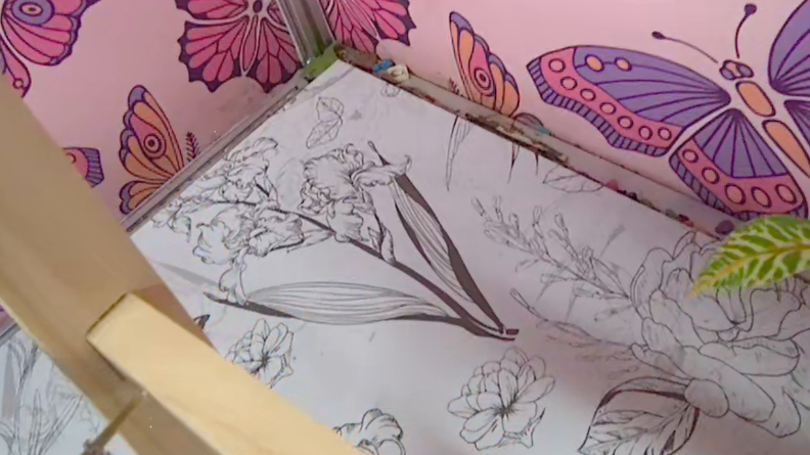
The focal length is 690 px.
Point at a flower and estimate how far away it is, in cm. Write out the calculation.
Pixel: (508, 383)
Edges: (476, 446), (531, 358)
Size in pixels = sqrt((531 - 476)^2 + (446 - 358)^2) = 104 px
Real size ≈ 6.1 cm
Depth = focal length * real size / size in pixels = 690 * 6.1 / 104 = 40.5 cm
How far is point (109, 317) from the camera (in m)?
0.174
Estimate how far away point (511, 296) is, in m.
0.467
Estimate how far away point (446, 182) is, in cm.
55.2
